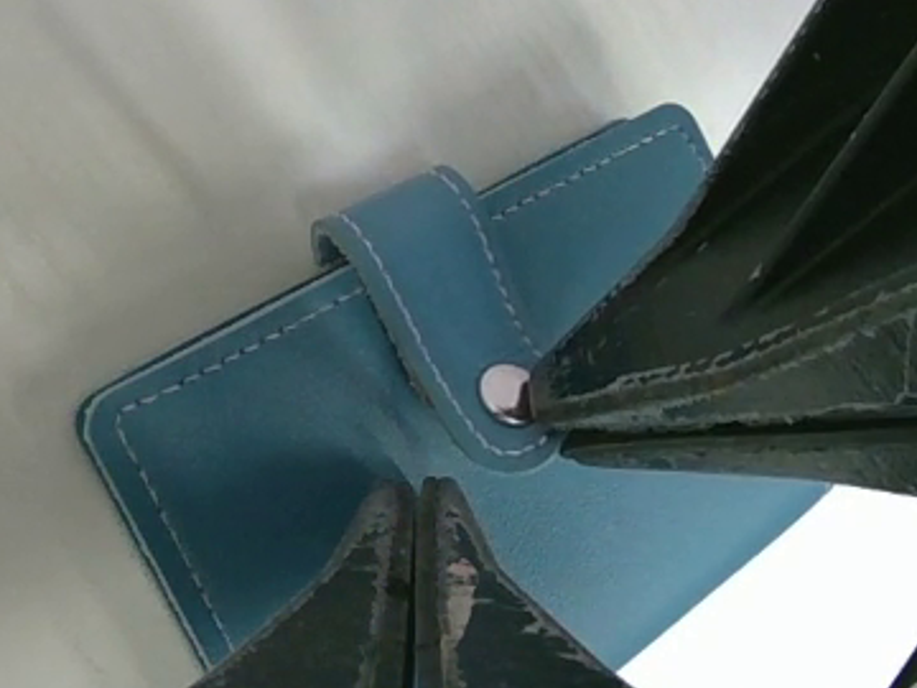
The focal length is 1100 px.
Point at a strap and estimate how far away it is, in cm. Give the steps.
Pixel: (408, 235)
Edges: (381, 191), (505, 471)
Span in pixels = sqrt((505 - 381)**2 + (471 - 191)**2) = 306 px
Actual span ~ 4.3 cm
Depth = focal length * actual span / span in pixels = 1100 * 4.3 / 306 = 15.5 cm
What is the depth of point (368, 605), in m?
0.098
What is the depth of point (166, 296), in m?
0.152
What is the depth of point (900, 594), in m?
0.223
